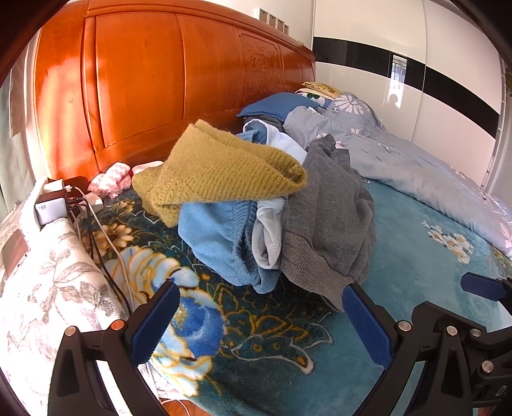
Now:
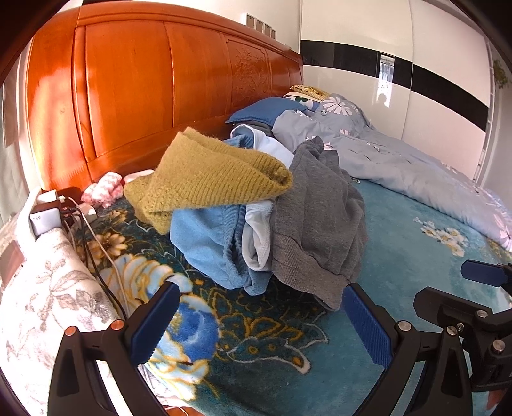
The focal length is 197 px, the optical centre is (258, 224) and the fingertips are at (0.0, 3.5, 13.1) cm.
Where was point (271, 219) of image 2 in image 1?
[282, 217]
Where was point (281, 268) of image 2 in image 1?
[291, 267]
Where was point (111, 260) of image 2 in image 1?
[117, 251]
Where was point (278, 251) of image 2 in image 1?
[289, 250]
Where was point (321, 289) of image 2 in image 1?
[329, 290]
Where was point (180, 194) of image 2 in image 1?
[190, 187]
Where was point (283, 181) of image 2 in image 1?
[297, 179]
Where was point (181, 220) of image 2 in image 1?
[190, 213]
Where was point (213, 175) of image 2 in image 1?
[225, 169]
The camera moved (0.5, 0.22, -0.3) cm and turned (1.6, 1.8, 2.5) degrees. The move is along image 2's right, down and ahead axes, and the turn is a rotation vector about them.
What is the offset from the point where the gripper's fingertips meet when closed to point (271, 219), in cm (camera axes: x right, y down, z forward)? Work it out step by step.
Match in image 1: (282, 217)
Lens distortion: small
With the camera's turn undone = (282, 217) rotated by (-1.6, -1.8, -2.5) degrees = (276, 222)
Disparity in x = 276 - 271 = 5 px, too small to triangulate
Depth ~ 18.5 cm
Right of the camera = (x - centre x) * depth / focal length = (271 - 258) * 18.5 / 197 = 1.2 cm
Down from the camera = (y - centre y) * depth / focal length = (219 - 224) * 18.5 / 197 = -0.5 cm
Offset = (right, down, depth) - fingertips = (1.2, -0.5, 18.5) - (0.0, 3.5, 13.1) = (1.2, -4.0, 5.4) cm
Would closing now pinch that exact spot? no
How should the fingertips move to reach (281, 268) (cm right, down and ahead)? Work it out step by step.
Match in image 1: (291, 267)
Lens distortion: small
With the camera's turn undone = (291, 267) rotated by (-1.6, -1.8, -2.5) degrees = (287, 271)
Disparity in x = 287 - 281 = 6 px, too small to triangulate
Depth ~ 16.2 cm
Right of the camera = (x - centre x) * depth / focal length = (281 - 258) * 16.2 / 197 = 1.9 cm
Down from the camera = (y - centre y) * depth / focal length = (268 - 224) * 16.2 / 197 = 3.6 cm
Offset = (right, down, depth) - fingertips = (1.9, 3.6, 16.2) - (0.0, 3.5, 13.1) = (1.9, 0.1, 3.1) cm
Would closing now pinch that exact spot? no
